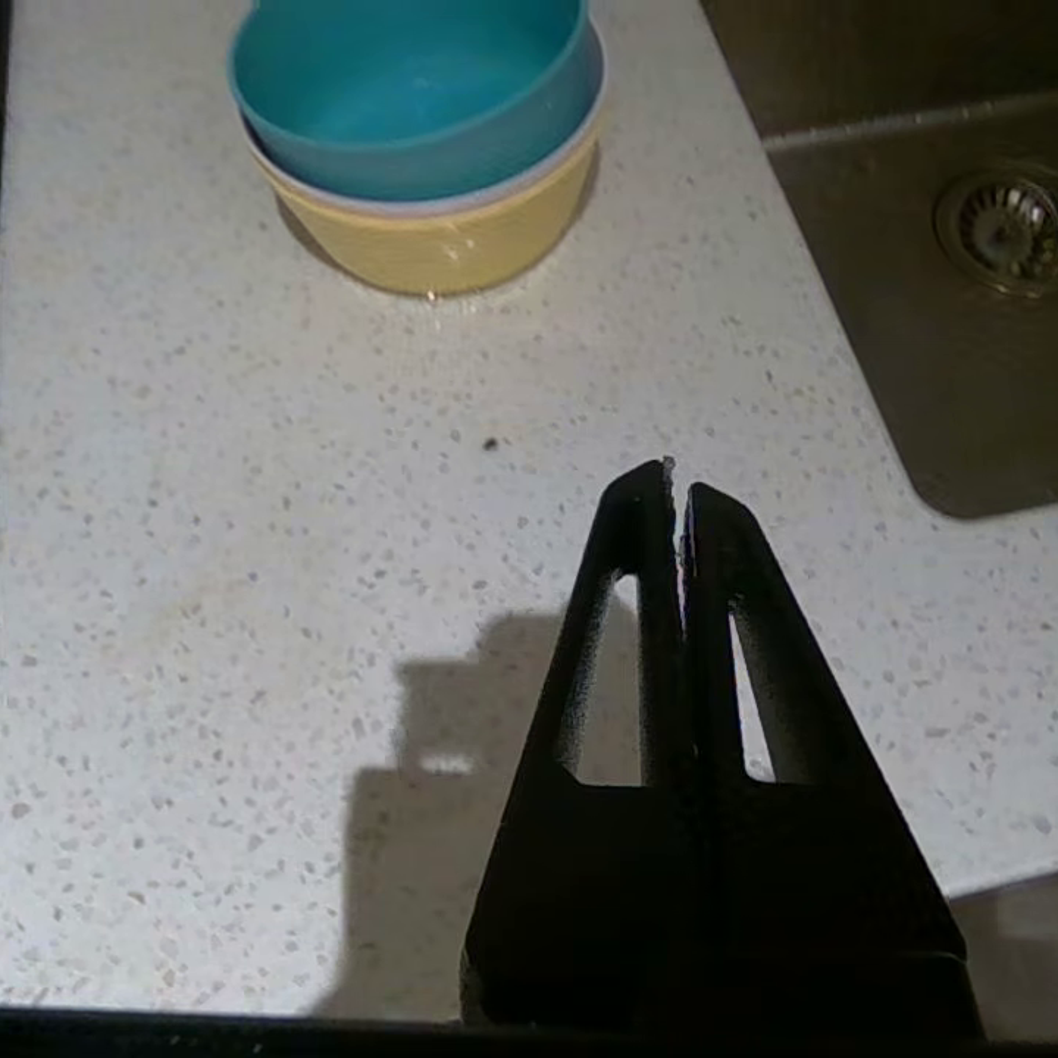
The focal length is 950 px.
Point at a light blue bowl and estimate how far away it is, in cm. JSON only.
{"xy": [413, 97], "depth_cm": 34.1}
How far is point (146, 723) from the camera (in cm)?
26.9
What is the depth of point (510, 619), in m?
0.28
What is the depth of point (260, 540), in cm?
29.2
